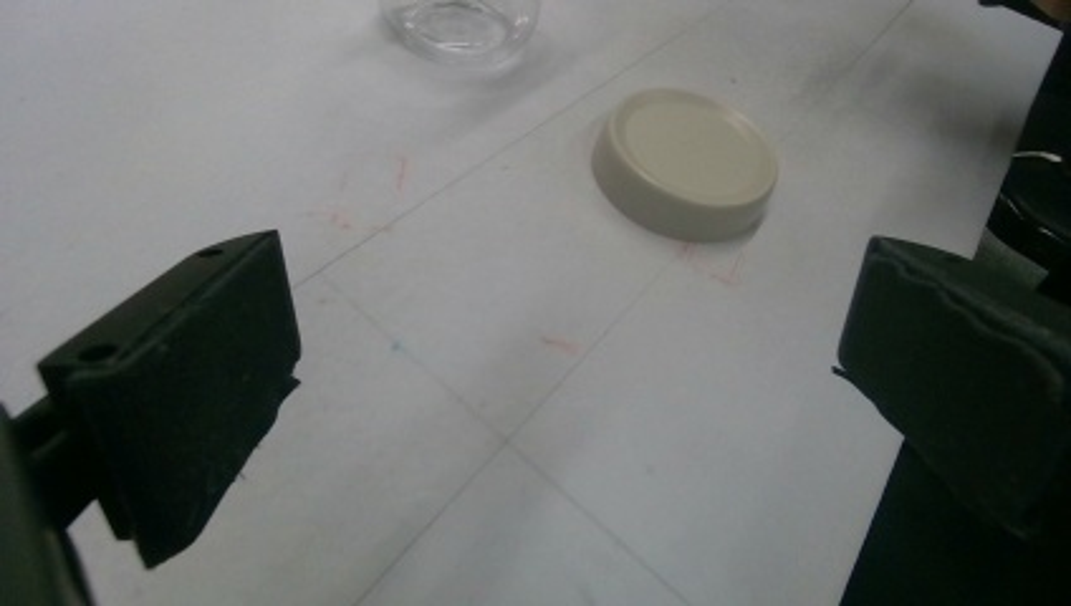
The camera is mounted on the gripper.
The true width of the lid near [683, 165] is 7.8 cm.
In the comparison between the jar near [460, 29] and the lid near [683, 165], the closer to the camera is the lid.
